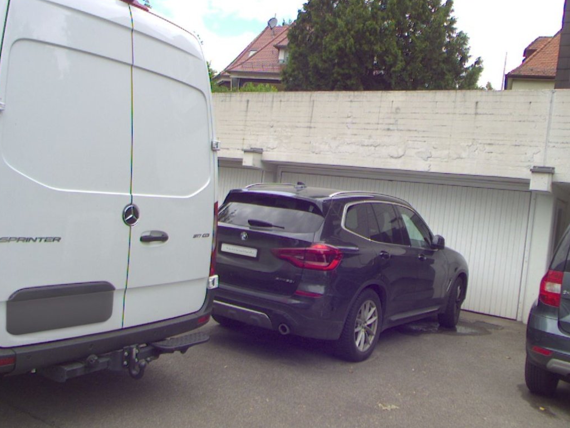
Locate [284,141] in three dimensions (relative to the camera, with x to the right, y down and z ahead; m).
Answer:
(0.00, -1.34, 10.67)

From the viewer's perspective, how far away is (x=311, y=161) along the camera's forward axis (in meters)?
10.3

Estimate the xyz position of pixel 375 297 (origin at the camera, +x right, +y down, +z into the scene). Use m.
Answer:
(0.91, 0.81, 5.43)

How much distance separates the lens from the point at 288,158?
34.7 ft

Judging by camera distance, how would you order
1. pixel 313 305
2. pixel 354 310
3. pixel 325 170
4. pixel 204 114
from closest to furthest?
pixel 204 114 < pixel 313 305 < pixel 354 310 < pixel 325 170

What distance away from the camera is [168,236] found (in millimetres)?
3779

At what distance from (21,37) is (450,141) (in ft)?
23.1

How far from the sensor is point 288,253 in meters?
4.97

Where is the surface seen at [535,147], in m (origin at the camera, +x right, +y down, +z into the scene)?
(3.75, -0.95, 8.04)

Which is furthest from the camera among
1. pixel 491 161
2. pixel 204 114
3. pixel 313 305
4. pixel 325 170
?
pixel 325 170

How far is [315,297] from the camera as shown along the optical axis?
4.88m

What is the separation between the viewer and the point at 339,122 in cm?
994

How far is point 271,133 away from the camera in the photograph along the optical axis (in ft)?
35.5

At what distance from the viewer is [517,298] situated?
8.64 meters

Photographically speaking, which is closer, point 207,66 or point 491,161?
point 207,66

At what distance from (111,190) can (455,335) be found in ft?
17.5

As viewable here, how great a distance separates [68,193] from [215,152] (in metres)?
1.34

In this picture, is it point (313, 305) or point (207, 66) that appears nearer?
point (207, 66)

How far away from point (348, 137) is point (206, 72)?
19.4 feet

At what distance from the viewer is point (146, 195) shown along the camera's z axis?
3.62 metres

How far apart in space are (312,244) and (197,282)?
1197 mm

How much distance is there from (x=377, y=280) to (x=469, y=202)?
448 cm

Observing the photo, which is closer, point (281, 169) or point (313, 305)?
point (313, 305)
